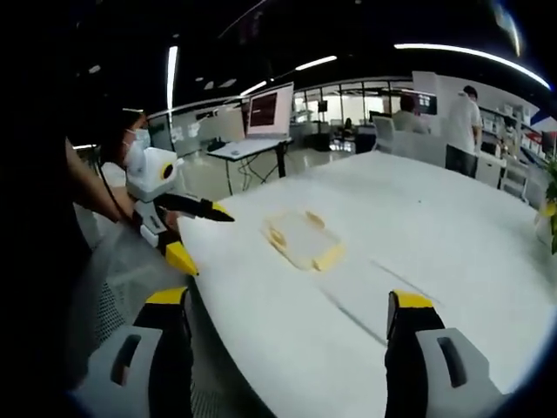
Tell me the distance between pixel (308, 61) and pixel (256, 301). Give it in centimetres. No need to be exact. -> approx. 561 centimetres
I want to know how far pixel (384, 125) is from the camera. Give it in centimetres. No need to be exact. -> approx. 193 centimetres
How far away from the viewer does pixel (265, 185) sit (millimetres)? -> approx. 689 millimetres
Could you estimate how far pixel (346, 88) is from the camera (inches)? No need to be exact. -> approx. 176 inches
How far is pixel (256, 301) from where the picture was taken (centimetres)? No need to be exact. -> approx. 26 centimetres
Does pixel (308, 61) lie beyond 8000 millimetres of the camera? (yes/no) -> no
